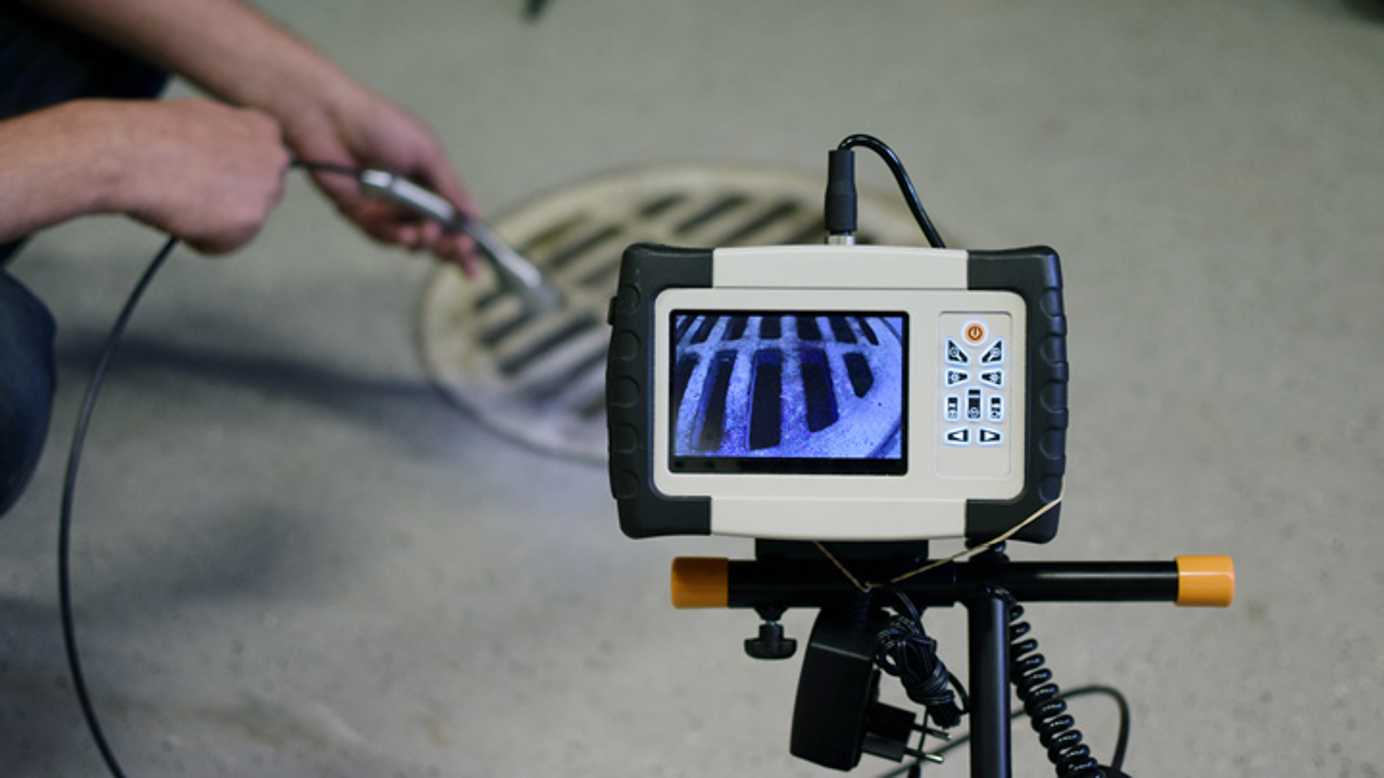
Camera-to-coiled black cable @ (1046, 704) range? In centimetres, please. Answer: 71.0 cm.
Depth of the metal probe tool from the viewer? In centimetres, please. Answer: 115.6 cm.
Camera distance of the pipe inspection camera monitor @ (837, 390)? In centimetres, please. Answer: 66.8 cm.
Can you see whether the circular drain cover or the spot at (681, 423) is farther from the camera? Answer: The circular drain cover.
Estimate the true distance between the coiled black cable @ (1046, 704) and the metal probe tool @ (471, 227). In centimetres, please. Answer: 56.8 cm.
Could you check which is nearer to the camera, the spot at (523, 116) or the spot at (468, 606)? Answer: The spot at (468, 606).
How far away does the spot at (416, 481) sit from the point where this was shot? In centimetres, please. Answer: 117.2 cm.
